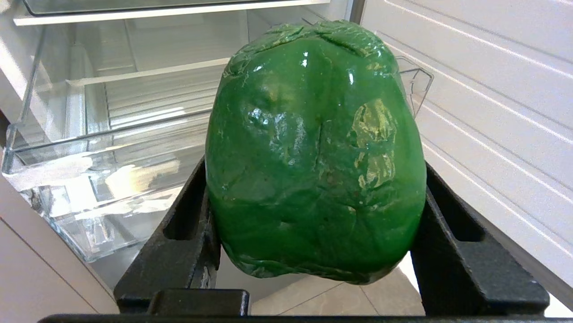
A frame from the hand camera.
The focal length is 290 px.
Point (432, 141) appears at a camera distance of 18 in.
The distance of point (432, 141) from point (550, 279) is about 9 in.
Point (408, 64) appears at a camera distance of 18 in.
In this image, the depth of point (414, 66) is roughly 17 in.
